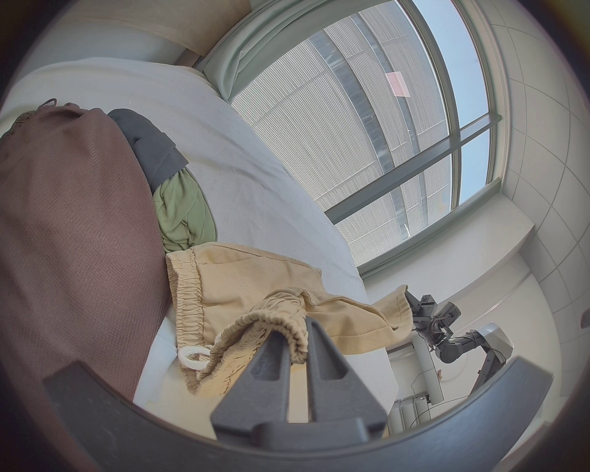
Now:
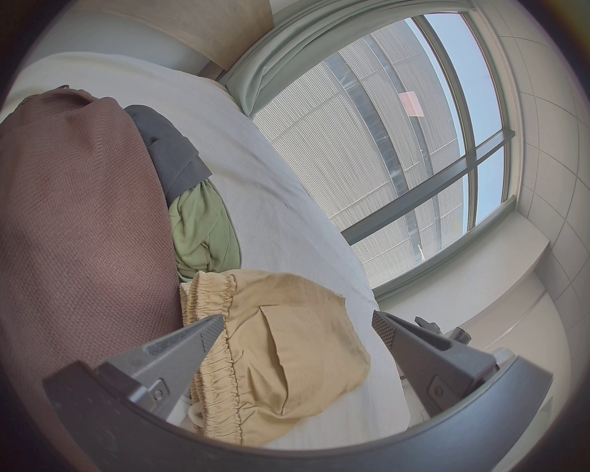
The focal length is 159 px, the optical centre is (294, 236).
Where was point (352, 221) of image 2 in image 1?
[338, 199]
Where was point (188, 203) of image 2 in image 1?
[168, 190]
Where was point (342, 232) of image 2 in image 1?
[326, 211]
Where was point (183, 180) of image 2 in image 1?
[164, 171]
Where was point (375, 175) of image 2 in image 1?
[361, 154]
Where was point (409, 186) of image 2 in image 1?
[395, 165]
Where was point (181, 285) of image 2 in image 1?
[167, 256]
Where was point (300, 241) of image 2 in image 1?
[279, 219]
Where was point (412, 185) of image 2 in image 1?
[398, 164]
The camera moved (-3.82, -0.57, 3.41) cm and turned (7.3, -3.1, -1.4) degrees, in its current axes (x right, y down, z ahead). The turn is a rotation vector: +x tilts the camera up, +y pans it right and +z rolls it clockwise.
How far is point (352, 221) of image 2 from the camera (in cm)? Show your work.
Match in image 1: (338, 199)
Lens distortion: small
With the camera's turn undone = (338, 199) rotated by (-7.3, 3.1, 1.4) degrees = (347, 221)
Disparity in x = 347 - 352 = -5 px, too small to triangulate
Depth ≈ 145.3 cm
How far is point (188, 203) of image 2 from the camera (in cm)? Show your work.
Match in image 1: (168, 190)
Lens distortion: too large to triangulate
Depth ≈ 14.6 cm
